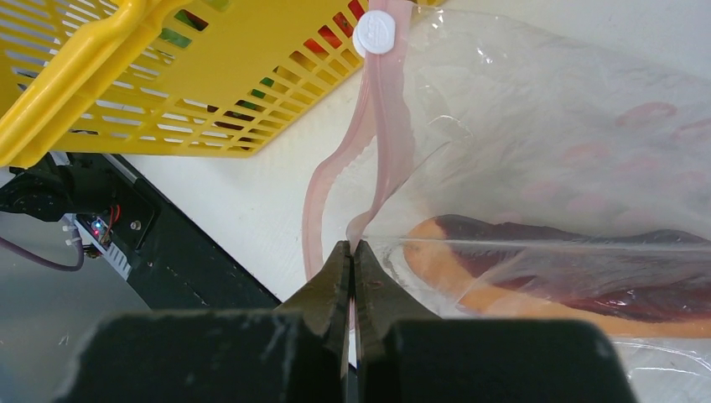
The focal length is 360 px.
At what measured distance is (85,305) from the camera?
0.537m

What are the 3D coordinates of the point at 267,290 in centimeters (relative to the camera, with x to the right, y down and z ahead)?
(-10.0, 10.4, 41.6)

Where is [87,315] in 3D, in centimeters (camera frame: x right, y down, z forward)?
(-39.7, 17.1, 53.3)

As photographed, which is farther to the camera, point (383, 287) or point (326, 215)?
point (326, 215)

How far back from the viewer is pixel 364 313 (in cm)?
7.7

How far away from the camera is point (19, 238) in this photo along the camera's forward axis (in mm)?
596

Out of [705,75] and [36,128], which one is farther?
[705,75]

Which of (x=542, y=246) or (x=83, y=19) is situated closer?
(x=542, y=246)

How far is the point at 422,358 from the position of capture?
30 millimetres

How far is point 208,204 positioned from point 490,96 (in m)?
0.345

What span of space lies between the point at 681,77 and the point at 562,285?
0.622 ft

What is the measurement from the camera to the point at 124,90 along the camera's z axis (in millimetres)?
216

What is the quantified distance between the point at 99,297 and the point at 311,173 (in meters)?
0.392

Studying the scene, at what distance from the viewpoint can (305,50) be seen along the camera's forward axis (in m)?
0.290

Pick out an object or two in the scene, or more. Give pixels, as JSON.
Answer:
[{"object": "zipper", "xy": [390, 126]}, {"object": "white slider", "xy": [378, 31]}]

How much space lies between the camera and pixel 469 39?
0.319m

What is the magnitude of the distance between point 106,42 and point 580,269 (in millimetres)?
351

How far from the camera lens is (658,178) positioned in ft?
0.917
